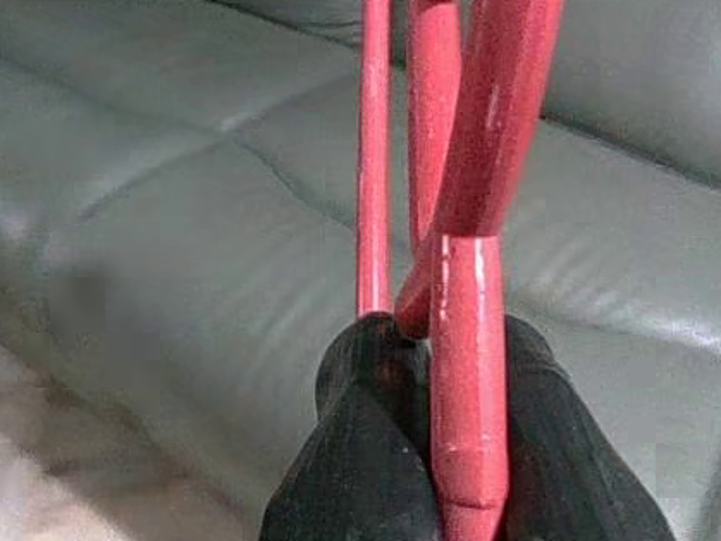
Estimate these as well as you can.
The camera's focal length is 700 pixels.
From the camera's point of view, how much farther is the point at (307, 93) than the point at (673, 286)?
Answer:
Estimated 20.2 centimeters.
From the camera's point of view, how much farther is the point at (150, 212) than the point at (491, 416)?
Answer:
Estimated 53.9 centimeters.
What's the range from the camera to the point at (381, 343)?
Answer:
It's 7.9 centimeters away.
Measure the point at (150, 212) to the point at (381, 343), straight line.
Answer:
Estimated: 55.5 centimeters.
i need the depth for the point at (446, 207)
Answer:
Roughly 6.4 centimeters.
